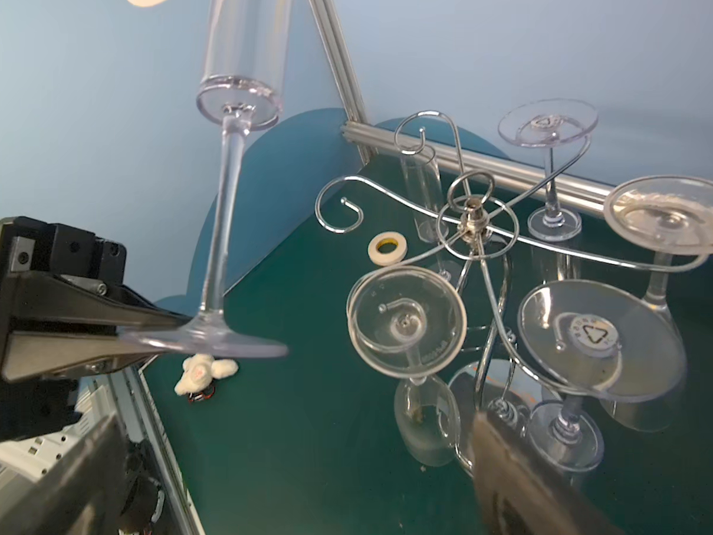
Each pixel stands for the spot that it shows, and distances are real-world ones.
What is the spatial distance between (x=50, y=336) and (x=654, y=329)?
29.7cm

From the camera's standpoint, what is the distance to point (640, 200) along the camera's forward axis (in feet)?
0.995

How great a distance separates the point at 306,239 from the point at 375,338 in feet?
2.100

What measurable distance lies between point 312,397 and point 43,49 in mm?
657

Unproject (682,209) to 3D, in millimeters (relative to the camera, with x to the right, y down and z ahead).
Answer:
(205, -38, 292)

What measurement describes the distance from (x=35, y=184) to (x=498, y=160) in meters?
0.795

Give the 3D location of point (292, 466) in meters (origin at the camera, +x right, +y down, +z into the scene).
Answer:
(-0.094, 0.253, 0.587)

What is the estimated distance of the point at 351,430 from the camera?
59.7 cm

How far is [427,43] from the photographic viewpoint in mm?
696

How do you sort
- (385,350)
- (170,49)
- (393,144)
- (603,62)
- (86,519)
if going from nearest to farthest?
(86,519)
(385,350)
(603,62)
(170,49)
(393,144)

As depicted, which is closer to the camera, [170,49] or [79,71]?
[79,71]

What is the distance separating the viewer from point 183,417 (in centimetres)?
68.1

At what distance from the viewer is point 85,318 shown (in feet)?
0.552

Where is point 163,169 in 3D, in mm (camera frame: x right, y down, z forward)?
(-376, -178, 706)

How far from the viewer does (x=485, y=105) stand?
71.1 centimetres

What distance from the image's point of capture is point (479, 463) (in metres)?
0.103

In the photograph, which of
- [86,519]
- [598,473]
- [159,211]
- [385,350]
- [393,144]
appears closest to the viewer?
[86,519]

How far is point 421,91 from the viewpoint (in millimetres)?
790

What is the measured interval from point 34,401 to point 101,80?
597 millimetres

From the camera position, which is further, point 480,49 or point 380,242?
point 380,242

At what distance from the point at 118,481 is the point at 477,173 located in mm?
707

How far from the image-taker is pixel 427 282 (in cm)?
27.2

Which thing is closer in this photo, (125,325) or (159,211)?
(125,325)
